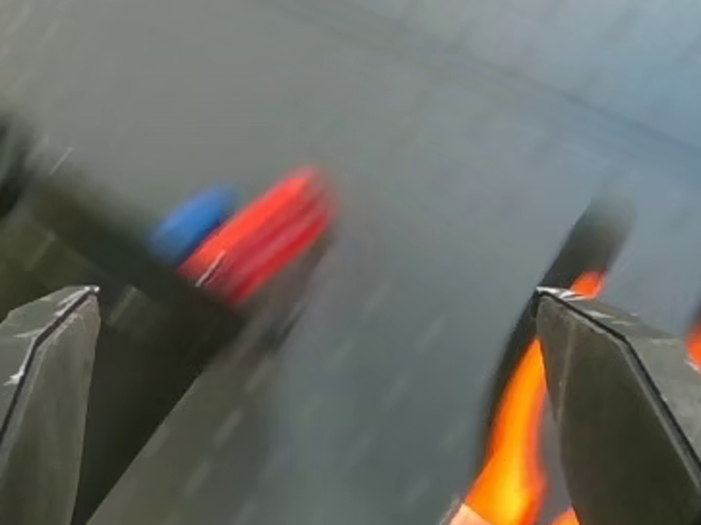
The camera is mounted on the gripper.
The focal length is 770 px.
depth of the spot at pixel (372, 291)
About 0.278 m
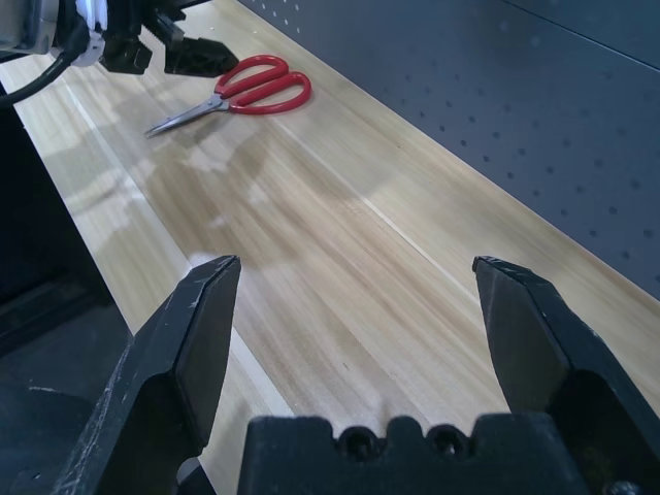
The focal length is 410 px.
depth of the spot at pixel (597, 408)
About 0.074 m
